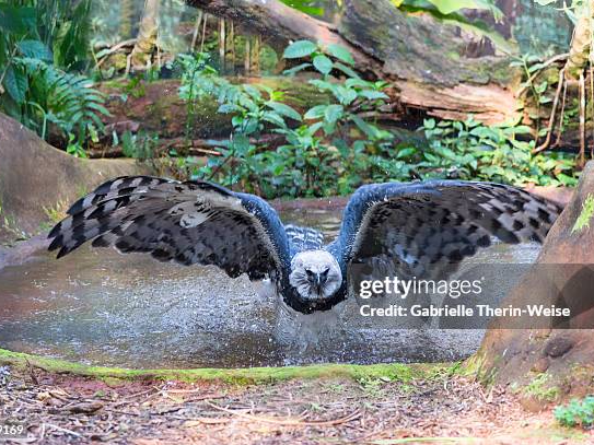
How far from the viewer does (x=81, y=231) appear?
4439mm

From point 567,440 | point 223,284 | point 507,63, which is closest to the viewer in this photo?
point 567,440

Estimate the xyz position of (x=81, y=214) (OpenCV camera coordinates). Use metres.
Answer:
(-1.13, -0.04, 4.32)

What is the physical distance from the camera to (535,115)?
893 centimetres

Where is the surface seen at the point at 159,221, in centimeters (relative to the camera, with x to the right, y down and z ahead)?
(-78, -1, 469)

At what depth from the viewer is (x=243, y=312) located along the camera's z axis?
5117 millimetres

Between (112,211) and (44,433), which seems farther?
(112,211)

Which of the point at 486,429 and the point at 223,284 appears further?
the point at 223,284

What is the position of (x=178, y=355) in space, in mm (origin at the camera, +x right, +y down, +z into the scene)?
(-591, 668, 4134)

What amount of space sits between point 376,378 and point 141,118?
697 cm

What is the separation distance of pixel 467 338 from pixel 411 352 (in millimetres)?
410

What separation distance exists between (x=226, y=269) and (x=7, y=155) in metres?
2.63

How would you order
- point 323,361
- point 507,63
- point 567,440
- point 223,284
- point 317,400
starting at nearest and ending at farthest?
point 567,440 < point 317,400 < point 323,361 < point 223,284 < point 507,63

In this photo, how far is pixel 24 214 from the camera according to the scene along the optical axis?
6653mm

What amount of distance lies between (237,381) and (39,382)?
74 cm

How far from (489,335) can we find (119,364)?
5.79ft

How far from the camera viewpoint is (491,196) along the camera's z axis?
425cm

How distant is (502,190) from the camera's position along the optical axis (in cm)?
410

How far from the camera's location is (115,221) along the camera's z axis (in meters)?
4.53

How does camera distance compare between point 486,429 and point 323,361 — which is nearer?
point 486,429

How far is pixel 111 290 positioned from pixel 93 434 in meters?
2.72

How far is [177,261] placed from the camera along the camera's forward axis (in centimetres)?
494

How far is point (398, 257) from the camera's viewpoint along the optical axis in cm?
492
